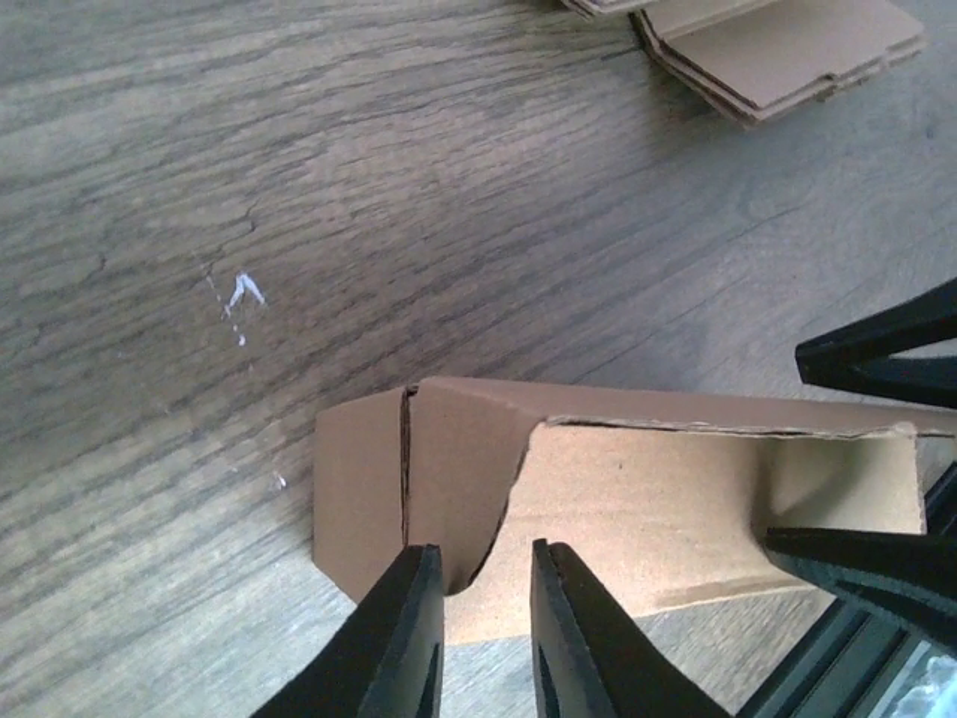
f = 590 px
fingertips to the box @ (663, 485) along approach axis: 3.3 centimeters
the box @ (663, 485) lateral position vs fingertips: right 3.8 centimeters
